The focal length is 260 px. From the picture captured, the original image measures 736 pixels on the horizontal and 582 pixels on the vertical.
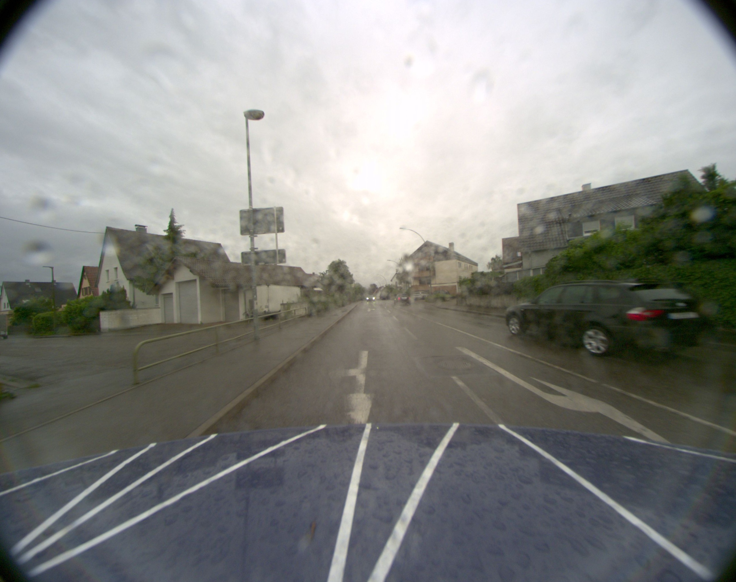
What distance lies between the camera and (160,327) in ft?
65.8

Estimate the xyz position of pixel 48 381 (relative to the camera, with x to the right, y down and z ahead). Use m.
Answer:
(-7.69, 2.09, 6.19)

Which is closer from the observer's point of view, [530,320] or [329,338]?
[530,320]

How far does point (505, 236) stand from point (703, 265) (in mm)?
35206

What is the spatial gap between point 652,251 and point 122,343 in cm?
2221

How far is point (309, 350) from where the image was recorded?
24.8ft

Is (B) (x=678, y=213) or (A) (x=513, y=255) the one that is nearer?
(B) (x=678, y=213)

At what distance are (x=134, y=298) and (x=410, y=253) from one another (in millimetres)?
42570

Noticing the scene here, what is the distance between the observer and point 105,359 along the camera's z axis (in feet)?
28.0

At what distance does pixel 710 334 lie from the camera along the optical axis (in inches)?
158

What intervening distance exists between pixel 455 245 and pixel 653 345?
5521 cm

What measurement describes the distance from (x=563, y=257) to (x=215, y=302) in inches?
866

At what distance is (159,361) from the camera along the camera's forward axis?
749 cm

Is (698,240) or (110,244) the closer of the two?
(698,240)

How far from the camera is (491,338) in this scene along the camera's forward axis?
8.41m

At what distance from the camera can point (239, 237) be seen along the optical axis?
9.07 meters

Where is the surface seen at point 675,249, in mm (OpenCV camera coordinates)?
(9335, -1364, 7894)

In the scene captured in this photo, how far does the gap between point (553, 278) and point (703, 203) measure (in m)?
5.71

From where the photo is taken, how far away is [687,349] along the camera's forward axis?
4050 millimetres

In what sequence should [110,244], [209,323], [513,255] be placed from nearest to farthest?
[209,323], [110,244], [513,255]

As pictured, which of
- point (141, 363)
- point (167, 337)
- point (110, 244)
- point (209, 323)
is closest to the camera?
point (141, 363)

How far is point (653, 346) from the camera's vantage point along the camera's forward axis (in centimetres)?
446

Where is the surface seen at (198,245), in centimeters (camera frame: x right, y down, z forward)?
(-2210, -622, 3351)
